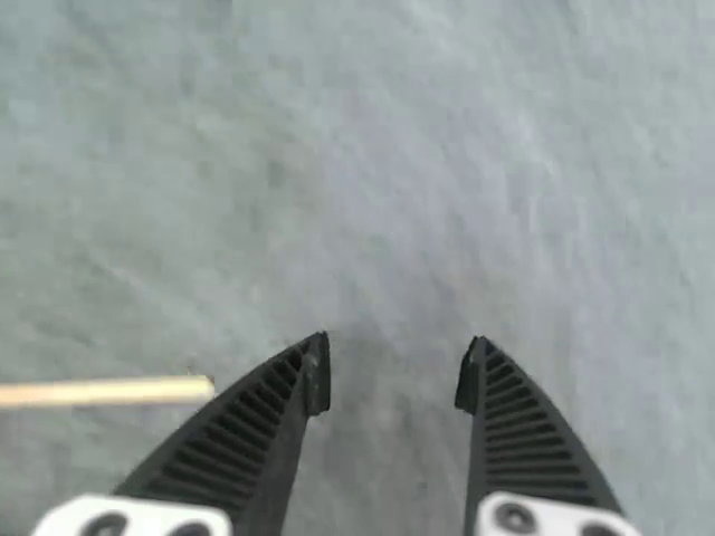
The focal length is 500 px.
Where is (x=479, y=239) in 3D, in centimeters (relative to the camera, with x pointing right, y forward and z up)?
(4.6, 21.2, 1.2)

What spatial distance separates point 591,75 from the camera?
247mm

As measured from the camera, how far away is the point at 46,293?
14.7 cm

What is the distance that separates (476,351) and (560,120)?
0.512 ft

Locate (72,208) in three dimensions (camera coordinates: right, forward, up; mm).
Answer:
(-89, 152, 18)

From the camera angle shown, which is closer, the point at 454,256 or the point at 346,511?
the point at 346,511

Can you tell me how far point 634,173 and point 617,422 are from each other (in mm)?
121

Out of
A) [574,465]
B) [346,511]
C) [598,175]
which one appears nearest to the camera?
[574,465]

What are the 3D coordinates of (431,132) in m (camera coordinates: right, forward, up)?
(0.026, 0.206, 0.056)

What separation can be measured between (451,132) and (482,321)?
79 millimetres

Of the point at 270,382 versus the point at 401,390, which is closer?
the point at 270,382

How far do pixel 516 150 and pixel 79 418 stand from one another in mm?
193

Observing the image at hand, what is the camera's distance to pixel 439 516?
0.190 m

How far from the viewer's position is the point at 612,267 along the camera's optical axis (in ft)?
0.786

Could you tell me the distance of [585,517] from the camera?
0.073m

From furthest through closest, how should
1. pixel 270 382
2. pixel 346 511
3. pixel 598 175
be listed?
1. pixel 598 175
2. pixel 346 511
3. pixel 270 382

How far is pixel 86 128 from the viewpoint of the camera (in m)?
0.155

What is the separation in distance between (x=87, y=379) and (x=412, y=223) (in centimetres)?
12.3

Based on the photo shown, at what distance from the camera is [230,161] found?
17.2 cm

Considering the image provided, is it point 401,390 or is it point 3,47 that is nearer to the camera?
point 3,47

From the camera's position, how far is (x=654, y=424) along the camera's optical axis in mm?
239

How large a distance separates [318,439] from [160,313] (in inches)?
2.68

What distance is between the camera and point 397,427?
18.7 centimetres
